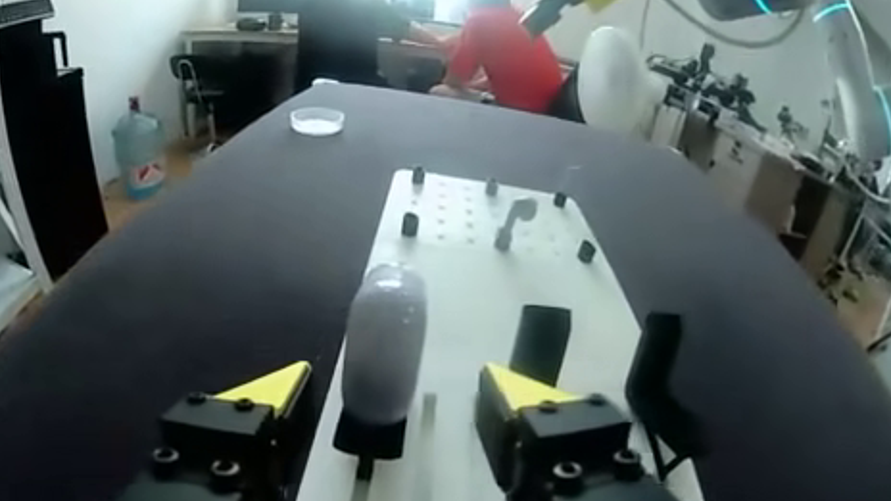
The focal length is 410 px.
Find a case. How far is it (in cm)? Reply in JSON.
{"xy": [381, 344], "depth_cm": 10.8}
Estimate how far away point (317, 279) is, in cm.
21.5
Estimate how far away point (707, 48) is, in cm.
153.7
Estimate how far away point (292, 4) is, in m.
2.242
